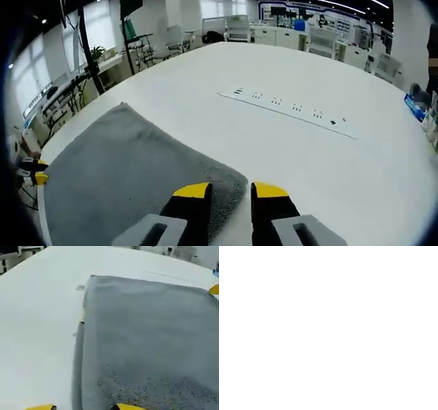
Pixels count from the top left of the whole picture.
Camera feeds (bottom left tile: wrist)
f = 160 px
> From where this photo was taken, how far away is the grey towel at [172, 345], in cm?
about 19.9 cm
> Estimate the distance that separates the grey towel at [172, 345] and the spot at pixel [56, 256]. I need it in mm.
about 562 mm
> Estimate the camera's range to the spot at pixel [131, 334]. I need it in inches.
about 8.0 in
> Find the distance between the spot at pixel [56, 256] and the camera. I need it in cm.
about 56.9 cm
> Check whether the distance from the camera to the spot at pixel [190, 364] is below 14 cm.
nope
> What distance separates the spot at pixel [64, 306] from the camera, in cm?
about 25.4 cm
